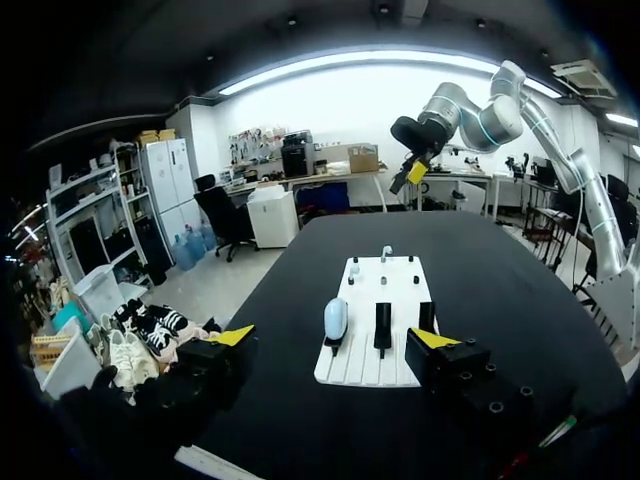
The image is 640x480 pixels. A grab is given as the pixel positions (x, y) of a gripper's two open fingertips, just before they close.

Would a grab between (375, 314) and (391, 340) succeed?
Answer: No

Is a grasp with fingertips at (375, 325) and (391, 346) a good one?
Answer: No

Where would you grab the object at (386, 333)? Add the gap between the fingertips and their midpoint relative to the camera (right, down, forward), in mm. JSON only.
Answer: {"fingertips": [[367, 335], [398, 335]], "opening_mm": 42, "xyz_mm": [64, 110, 257]}

